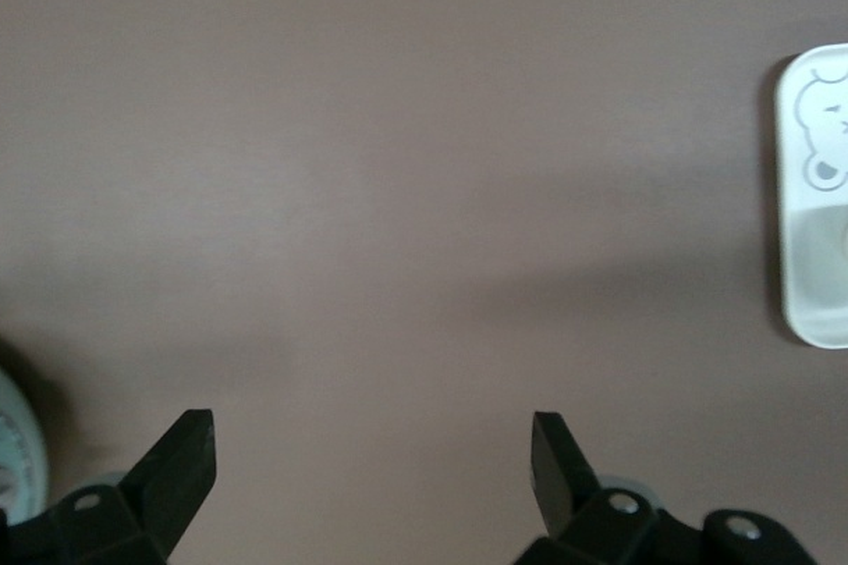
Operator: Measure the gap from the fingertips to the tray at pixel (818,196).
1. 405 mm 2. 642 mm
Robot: 1. 405 mm
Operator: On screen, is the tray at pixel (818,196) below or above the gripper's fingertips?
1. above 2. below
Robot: 1. above
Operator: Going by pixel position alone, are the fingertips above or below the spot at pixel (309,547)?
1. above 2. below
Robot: 1. above
